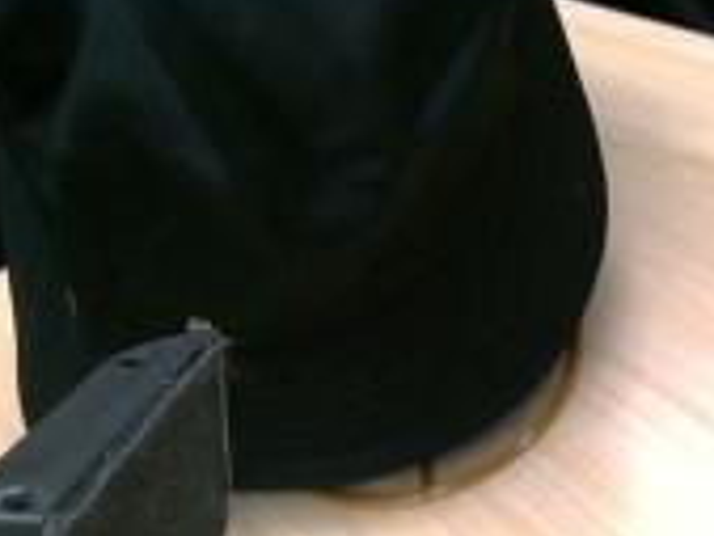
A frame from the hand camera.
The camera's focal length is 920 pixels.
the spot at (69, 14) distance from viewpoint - 25.2 centimetres
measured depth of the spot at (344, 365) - 31.8 centimetres
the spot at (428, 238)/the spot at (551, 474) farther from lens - The spot at (551, 474)
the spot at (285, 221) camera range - 25.5 centimetres
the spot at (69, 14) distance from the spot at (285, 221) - 7.6 centimetres
